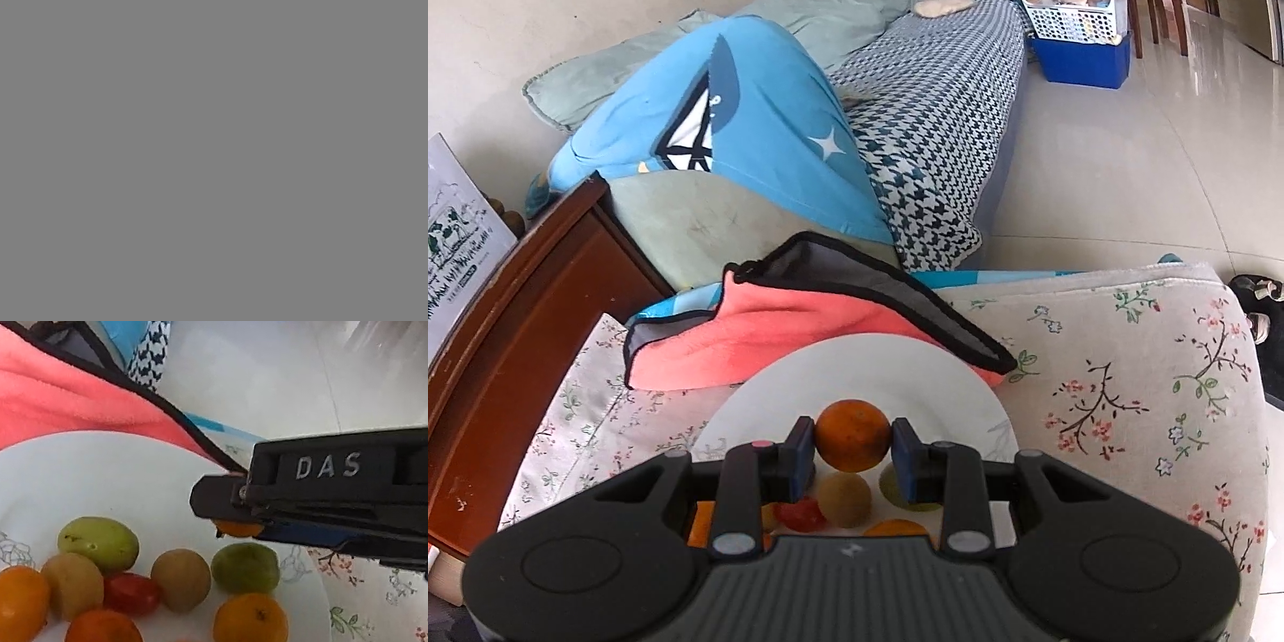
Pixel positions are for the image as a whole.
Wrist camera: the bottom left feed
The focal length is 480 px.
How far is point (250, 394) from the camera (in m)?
1.108
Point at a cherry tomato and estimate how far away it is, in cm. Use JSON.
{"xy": [131, 593], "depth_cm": 21.0}
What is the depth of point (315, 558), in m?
0.301
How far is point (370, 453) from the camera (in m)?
0.107
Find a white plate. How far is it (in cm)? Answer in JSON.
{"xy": [33, 481], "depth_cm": 24.8}
